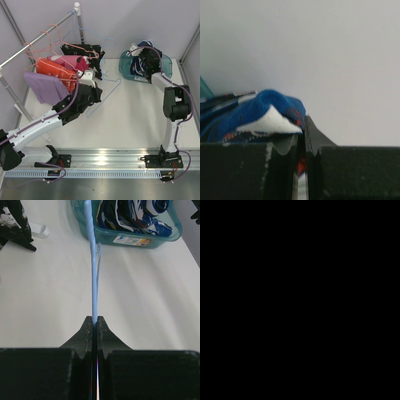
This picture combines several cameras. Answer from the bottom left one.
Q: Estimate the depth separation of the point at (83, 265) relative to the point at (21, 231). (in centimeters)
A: about 10.8 cm
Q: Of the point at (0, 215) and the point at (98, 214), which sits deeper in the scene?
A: the point at (98, 214)
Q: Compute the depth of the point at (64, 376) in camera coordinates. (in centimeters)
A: about 3.1 cm
